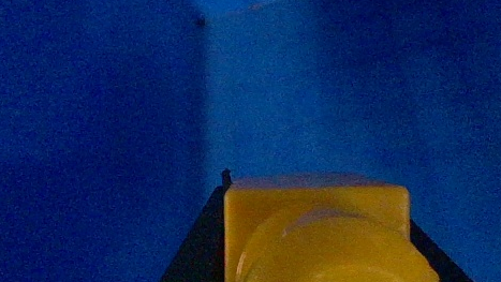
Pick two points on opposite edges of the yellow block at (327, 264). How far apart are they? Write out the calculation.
Actual size ≈ 3.1 cm
Endpoints: (225, 264), (427, 264)
Size in the image = 427 - 225 = 202 px
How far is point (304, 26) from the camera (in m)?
0.277
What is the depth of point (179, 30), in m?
0.284
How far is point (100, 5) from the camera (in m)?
0.222
